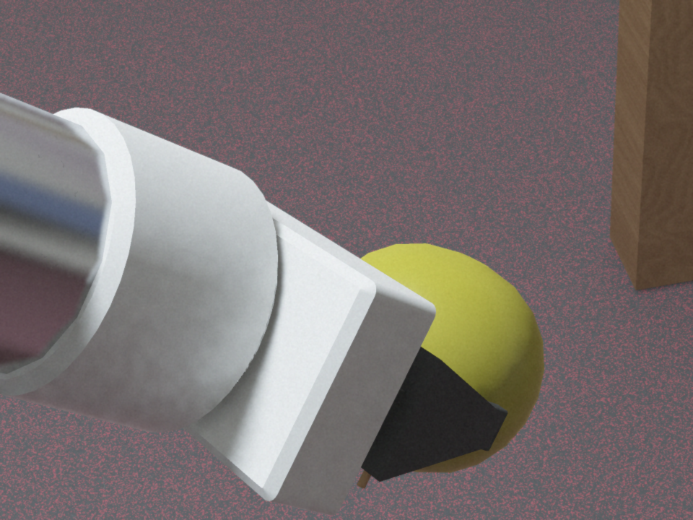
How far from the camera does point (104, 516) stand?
1579mm

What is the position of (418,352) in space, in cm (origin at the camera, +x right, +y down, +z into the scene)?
(1.7, 2.2, 37.7)

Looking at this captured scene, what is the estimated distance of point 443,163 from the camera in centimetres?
197.2

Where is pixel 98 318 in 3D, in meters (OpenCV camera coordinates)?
(-0.052, 0.012, 0.338)

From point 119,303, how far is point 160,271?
12mm

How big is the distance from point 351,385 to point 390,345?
1.2cm

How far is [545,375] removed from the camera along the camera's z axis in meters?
1.682

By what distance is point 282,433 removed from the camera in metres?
0.356

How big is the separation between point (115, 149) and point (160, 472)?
51.07 inches

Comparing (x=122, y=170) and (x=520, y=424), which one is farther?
(x=520, y=424)

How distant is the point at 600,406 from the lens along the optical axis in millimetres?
1642

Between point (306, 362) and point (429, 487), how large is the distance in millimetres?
1239

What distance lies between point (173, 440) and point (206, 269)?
1317 mm

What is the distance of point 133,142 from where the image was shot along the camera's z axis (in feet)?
1.155

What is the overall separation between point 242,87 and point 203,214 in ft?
5.872

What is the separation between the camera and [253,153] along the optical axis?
2016 mm

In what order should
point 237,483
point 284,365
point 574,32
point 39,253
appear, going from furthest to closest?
point 574,32, point 237,483, point 284,365, point 39,253

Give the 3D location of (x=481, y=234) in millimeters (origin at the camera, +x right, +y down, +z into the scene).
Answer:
(155, -29, 1864)

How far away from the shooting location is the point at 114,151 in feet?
1.141

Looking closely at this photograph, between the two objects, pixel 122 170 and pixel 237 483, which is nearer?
pixel 122 170

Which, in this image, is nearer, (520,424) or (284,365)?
(284,365)

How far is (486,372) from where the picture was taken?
417mm

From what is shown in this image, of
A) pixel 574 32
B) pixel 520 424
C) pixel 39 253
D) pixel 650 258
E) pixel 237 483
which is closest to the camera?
pixel 39 253
